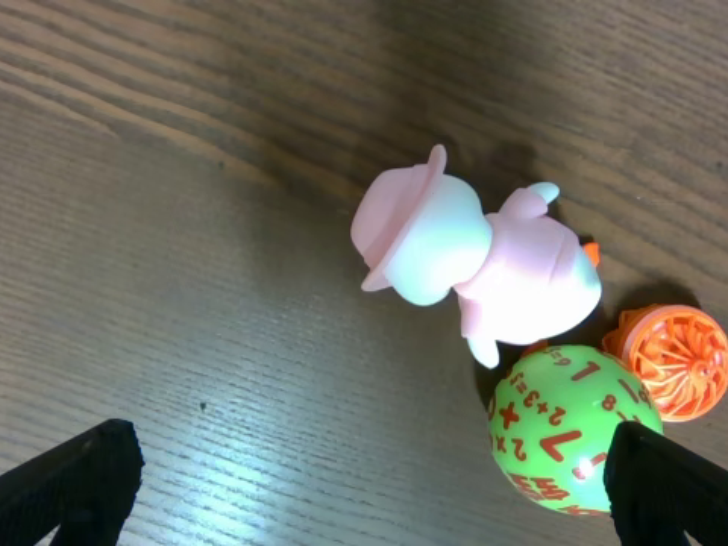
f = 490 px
Operator: So how far away from us is point <56, 484> in this picture? Answer in a sentence.
Robot: The distance from the camera to point <56, 484> is 75 millimetres.
Operator: Which of point <442, 193> and point <216, 25> is at the greater distance from the camera? Answer in a sentence.
Robot: Comparing point <216, 25> and point <442, 193>, the more distant object is point <216, 25>.
Operator: How far into the scene is point <381, 389>, counting from the camera? Answer in a sentence.
Robot: Along the camera's viewing axis, point <381, 389> is 229 millimetres out.
Operator: For the log: distance between point <216, 25> and the ridged orange ball at <672, 360>? Answer in a sentence.
Robot: Between point <216, 25> and the ridged orange ball at <672, 360>, the distance is 251 millimetres.
